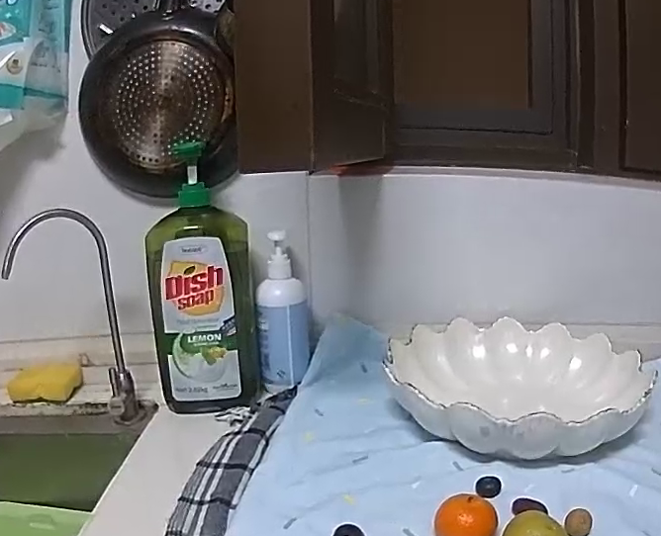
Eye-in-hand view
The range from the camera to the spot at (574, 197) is 71 cm.
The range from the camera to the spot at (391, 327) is 75 cm.
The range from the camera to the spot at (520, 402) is 64 cm.
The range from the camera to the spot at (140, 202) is 73 cm.
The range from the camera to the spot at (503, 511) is 44 cm.
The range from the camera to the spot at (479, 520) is 40 cm.
